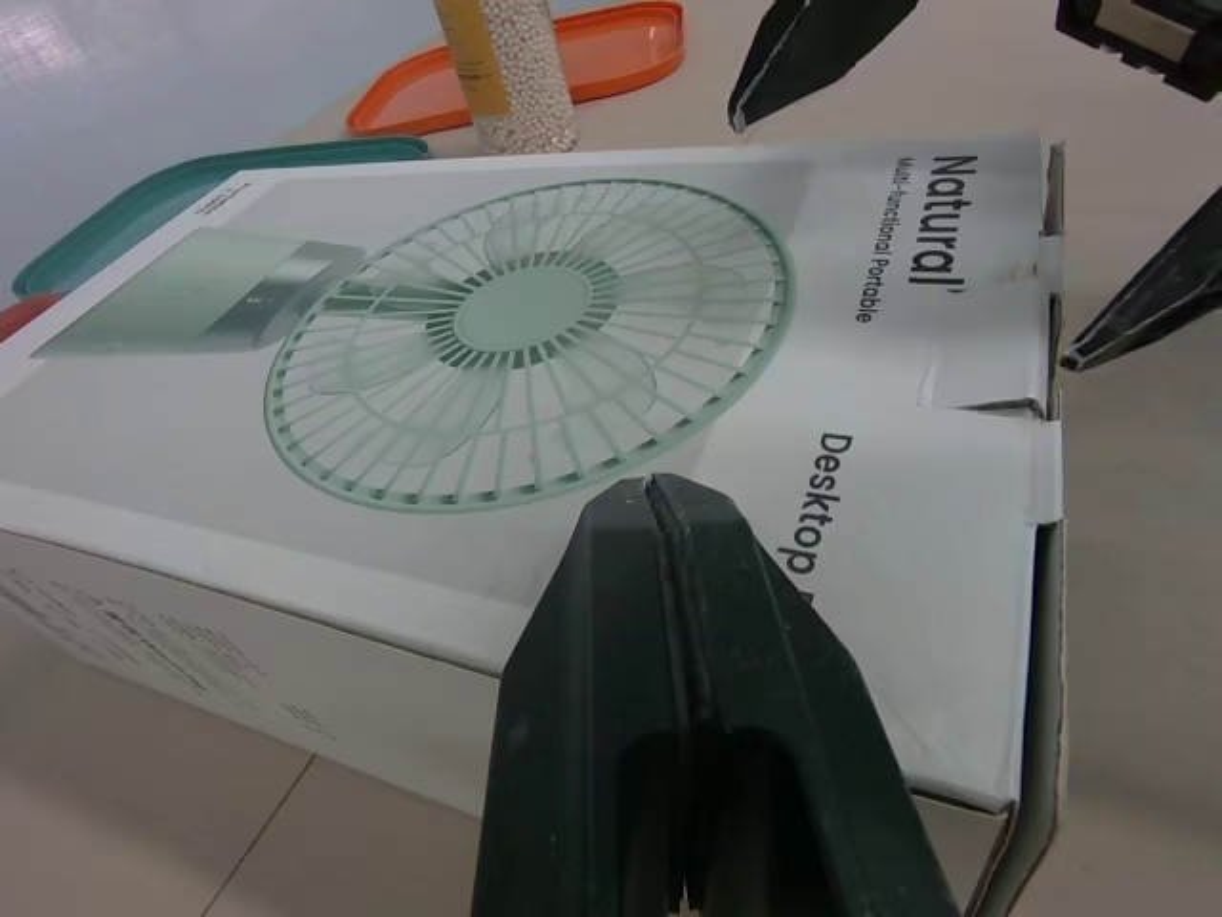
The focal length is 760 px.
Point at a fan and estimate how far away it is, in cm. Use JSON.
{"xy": [531, 344], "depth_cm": 14.9}
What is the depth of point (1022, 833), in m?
0.08
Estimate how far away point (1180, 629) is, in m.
0.17
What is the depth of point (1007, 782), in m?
0.08
